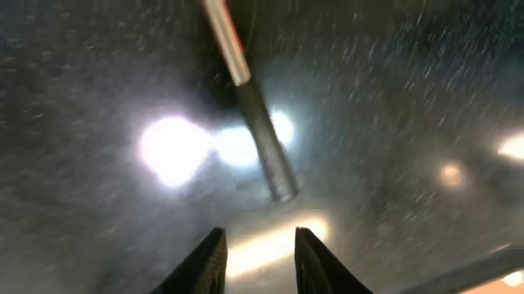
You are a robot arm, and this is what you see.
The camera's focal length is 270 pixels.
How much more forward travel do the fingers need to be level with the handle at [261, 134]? 7.8 cm
